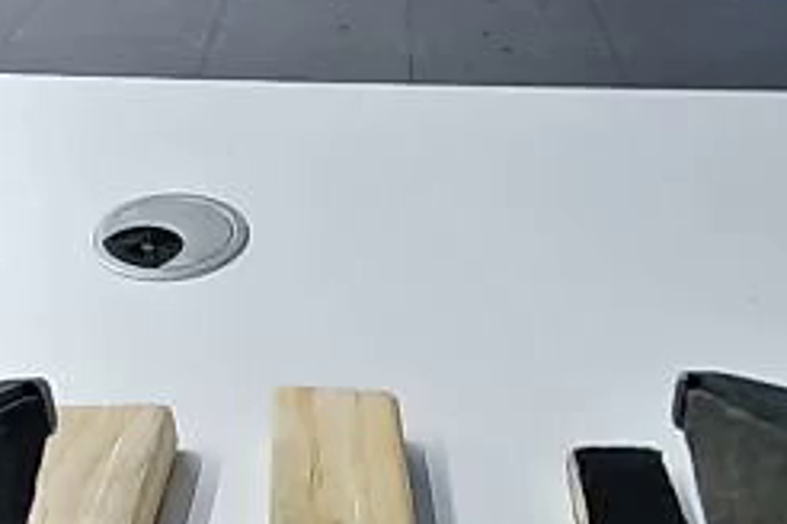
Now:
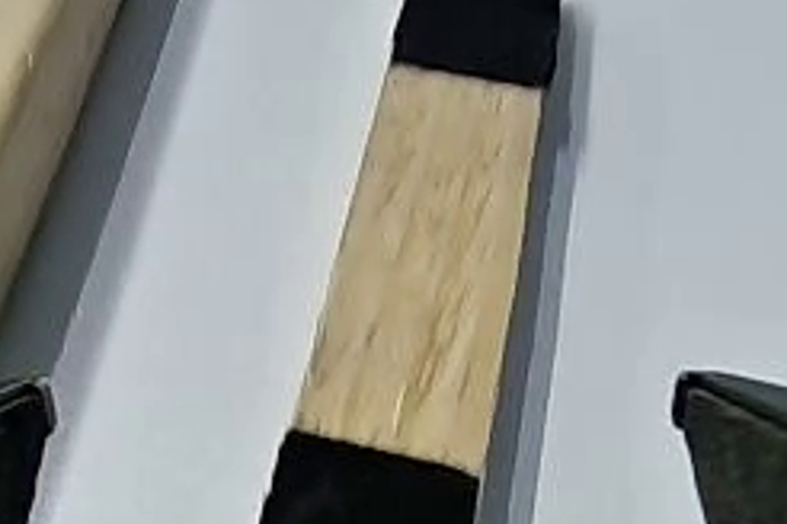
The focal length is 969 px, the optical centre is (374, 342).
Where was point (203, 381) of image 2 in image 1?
out of view
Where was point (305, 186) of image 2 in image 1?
out of view
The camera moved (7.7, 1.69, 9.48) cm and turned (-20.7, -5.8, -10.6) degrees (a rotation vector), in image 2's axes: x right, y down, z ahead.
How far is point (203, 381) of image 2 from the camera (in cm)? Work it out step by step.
Same point in image 1: out of view, so can't triangulate
Estimated depth ≈ 13.1 cm
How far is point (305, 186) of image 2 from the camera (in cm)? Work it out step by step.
Same point in image 1: out of view, so can't triangulate
Estimated depth ≈ 14.9 cm
